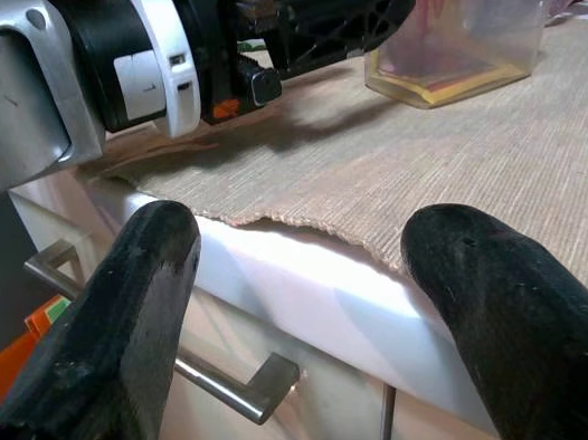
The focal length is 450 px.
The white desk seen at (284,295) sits 6.4 in from the camera.
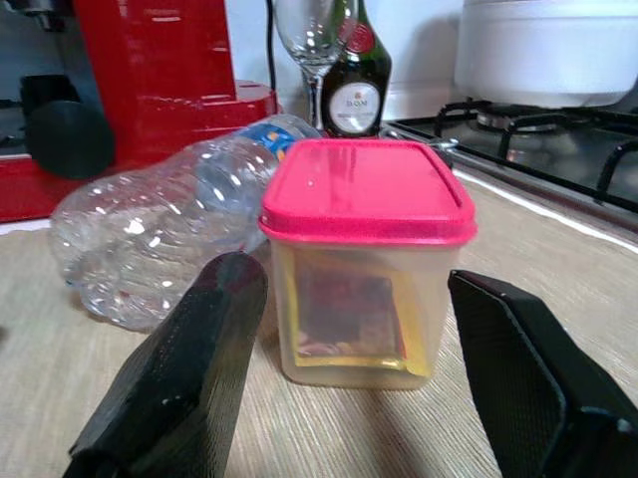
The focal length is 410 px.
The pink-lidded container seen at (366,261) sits 5.0 in from the camera.
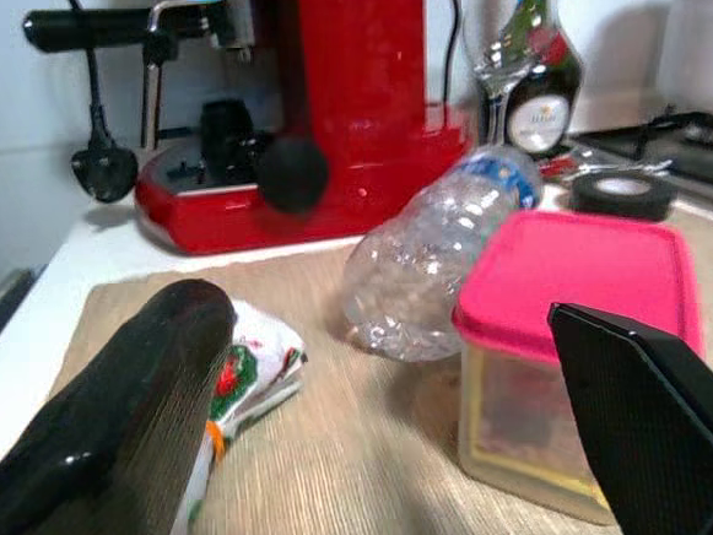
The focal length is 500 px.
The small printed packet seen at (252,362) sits 7.9 in from the camera.
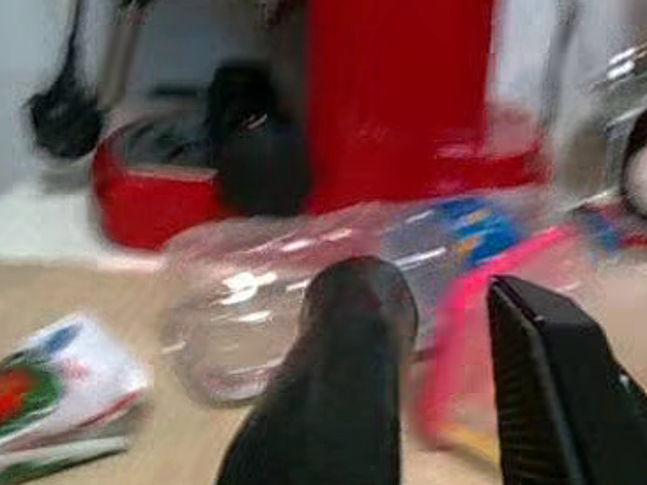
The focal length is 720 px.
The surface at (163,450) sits 9.8 in from the camera.
